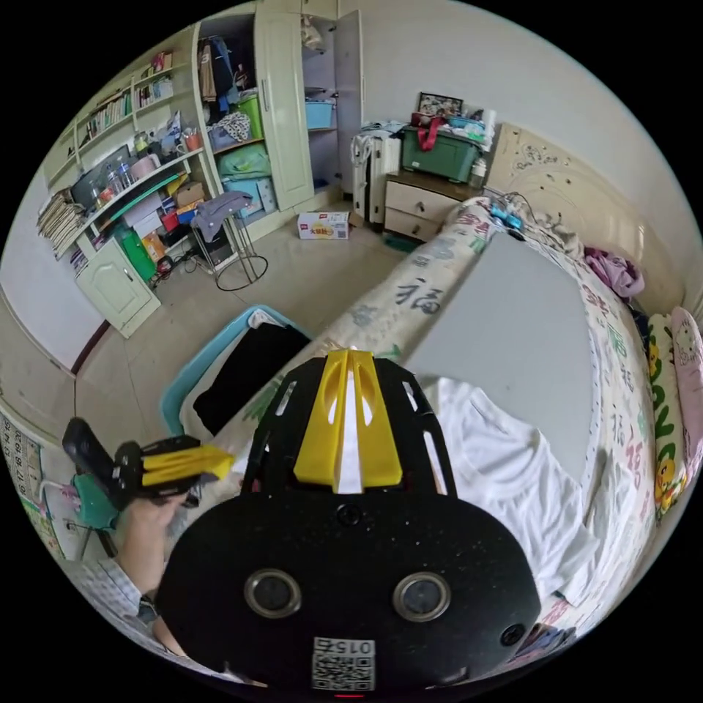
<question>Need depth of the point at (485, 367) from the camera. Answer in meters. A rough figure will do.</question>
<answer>approx. 0.32 m</answer>
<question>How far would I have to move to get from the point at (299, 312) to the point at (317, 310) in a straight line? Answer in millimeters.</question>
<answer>approx. 92 mm</answer>
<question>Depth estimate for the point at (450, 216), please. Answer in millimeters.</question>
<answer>approx. 843 mm</answer>
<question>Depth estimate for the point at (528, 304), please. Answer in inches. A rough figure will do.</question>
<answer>approx. 16 in</answer>
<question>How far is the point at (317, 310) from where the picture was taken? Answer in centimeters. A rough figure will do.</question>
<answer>approx. 102 cm</answer>
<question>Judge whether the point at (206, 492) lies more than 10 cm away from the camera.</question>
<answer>yes</answer>
